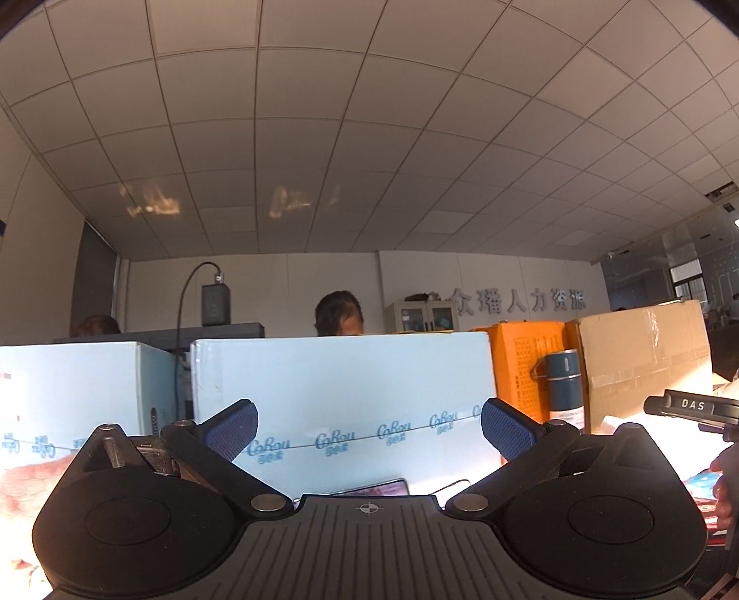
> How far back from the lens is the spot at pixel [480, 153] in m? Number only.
2.54
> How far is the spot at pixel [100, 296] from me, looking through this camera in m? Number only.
3.04
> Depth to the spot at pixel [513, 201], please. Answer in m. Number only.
3.37
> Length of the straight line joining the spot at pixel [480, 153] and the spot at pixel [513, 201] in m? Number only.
1.04
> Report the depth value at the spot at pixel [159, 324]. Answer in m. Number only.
3.70
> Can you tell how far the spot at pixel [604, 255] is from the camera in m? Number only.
5.14
